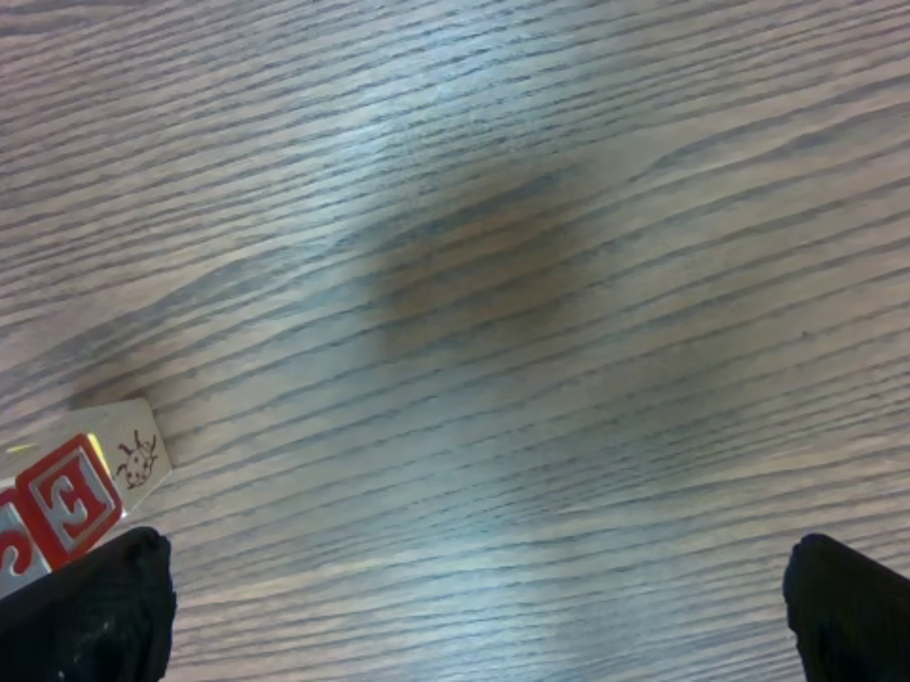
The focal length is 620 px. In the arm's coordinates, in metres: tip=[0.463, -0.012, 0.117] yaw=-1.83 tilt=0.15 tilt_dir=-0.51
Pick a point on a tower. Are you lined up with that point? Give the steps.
Tower: at (35, 531)
Going straight down, the gripper lands at: (481, 341)
Error right in the image ≈ -0.117 m
Error up in the image ≈ -0.033 m
Image right, in the arm's axes = (cos(yaw), sin(yaw)) = (cos(-1.83), sin(-1.83)) = (-0.256, -0.967)
Image up, in the arm's axes = (-sin(yaw), cos(yaw)) = (0.967, -0.256)
Move = error right * image right + error up * image up = -0.117 * (-0.256, -0.967) + (-0.033) * (0.967, -0.256) = (-0.002, 0.122) m
Goal = tip + move = (0.463, -0.012) + (-0.002, 0.122) = (0.461, 0.110) m
Distance to move = sqrt((-0.002)^2 + 0.122^2) = 0.122 m
Lined up (within 0.02 m)? 0.122 >= 0.02, so no
